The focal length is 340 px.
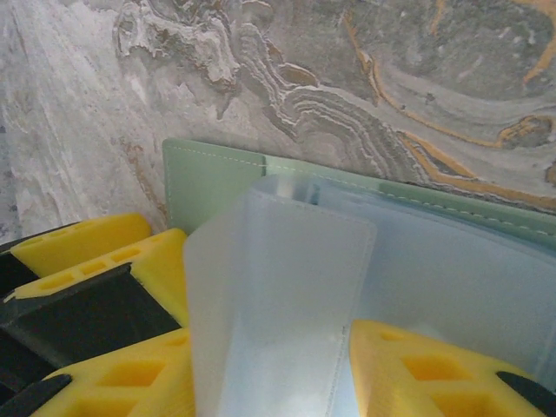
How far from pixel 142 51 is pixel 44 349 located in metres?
0.139

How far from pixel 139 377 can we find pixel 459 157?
8.9 centimetres

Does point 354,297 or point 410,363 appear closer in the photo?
point 410,363

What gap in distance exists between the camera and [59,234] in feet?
0.571

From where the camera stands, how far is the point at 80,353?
104 mm

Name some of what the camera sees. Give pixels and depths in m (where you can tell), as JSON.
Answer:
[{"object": "clear sleeve", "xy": [278, 295]}, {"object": "holder", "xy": [204, 178], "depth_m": 0.152}]

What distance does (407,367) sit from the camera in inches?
2.78

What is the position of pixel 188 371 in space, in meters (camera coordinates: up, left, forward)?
(-0.033, 0.019, 0.069)

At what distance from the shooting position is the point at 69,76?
0.779 feet

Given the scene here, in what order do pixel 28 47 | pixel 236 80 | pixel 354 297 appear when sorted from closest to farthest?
pixel 354 297 → pixel 236 80 → pixel 28 47

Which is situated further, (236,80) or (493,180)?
(236,80)

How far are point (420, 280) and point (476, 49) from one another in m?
0.055

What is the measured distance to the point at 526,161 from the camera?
7.3cm

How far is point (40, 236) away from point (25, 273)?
21 millimetres

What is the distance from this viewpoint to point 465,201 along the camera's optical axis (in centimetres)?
8.3

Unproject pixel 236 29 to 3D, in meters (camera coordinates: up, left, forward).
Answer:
(0.065, 0.015, 0.123)

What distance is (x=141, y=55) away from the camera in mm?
169

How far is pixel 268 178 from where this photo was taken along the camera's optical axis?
0.122 meters
